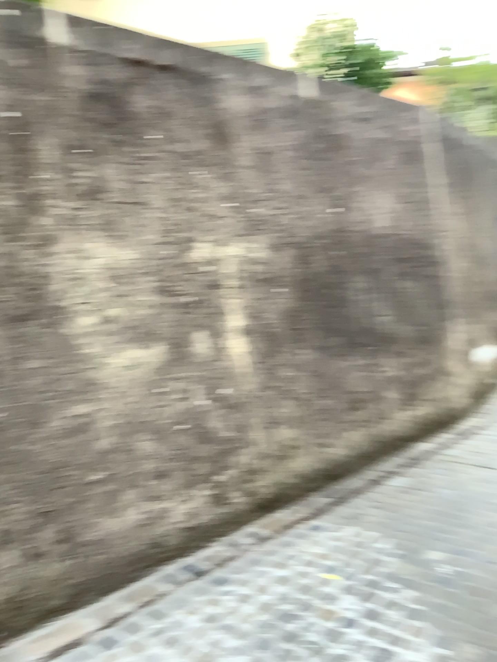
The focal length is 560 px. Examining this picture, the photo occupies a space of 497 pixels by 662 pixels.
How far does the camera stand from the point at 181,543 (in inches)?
109

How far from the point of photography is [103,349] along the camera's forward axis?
8.24 feet

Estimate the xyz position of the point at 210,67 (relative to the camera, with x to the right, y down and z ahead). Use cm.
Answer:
(-22, -144, 305)

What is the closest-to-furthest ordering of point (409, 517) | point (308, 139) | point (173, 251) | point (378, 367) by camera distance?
point (173, 251) → point (409, 517) → point (308, 139) → point (378, 367)

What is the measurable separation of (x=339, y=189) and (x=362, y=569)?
8.24ft

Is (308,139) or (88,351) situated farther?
(308,139)

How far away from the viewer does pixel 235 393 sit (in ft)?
10.2

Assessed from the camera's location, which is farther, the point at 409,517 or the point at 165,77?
the point at 409,517

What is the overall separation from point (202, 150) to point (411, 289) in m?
2.40

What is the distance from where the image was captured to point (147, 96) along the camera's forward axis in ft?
9.06

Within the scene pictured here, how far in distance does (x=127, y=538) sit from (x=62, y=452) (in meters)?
0.53

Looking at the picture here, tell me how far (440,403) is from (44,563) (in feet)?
12.0

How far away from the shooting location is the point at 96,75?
8.36 ft

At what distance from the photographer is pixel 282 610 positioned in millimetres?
2320

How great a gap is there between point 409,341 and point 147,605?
3.02 m

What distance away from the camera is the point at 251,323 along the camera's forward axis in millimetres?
3225

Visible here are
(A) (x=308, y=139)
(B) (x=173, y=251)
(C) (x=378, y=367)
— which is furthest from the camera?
(C) (x=378, y=367)

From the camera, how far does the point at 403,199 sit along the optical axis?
15.1ft

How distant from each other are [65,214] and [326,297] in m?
1.92

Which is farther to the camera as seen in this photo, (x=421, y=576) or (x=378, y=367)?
(x=378, y=367)

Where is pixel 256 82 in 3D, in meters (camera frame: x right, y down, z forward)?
(0.04, -1.47, 3.31)

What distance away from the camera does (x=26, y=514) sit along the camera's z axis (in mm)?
2211

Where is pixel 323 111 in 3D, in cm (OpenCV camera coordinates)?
(51, -150, 383)
